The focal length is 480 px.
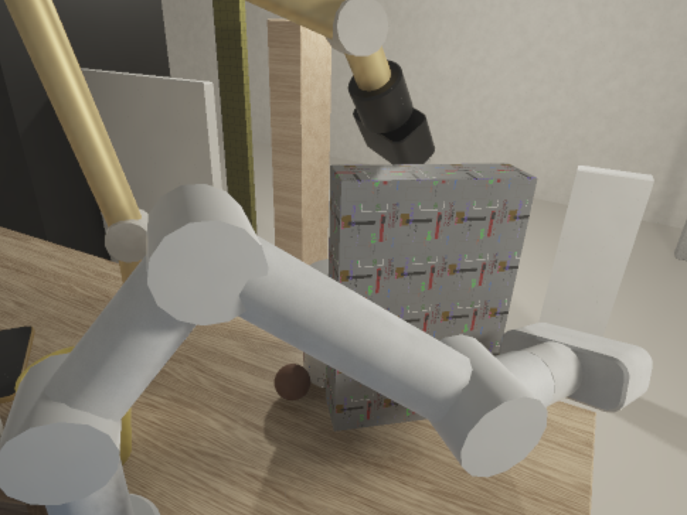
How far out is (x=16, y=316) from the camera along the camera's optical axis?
0.719 meters

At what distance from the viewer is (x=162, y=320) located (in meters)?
0.288

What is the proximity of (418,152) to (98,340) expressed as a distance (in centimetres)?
46.3

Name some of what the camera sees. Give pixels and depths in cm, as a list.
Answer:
- ball [292, 382]: 54.6 cm
- box [425, 258]: 45.4 cm

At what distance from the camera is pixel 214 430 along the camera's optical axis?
0.522 m

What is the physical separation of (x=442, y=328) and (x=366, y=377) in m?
0.210

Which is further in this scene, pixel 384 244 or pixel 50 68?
pixel 50 68

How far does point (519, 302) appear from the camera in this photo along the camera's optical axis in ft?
6.669

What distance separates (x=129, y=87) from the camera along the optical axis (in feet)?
4.529

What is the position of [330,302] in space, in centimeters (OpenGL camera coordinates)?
(-0.7, -2.7, -29.5)

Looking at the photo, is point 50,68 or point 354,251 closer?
point 354,251

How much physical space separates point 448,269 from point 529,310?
1662 millimetres

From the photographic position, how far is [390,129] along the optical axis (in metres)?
0.616

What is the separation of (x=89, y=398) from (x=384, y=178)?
0.273m

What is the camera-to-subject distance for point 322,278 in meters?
0.305

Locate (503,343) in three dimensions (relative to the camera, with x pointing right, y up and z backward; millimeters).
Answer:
(154, -82, -453)

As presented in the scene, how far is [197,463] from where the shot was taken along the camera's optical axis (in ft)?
1.580
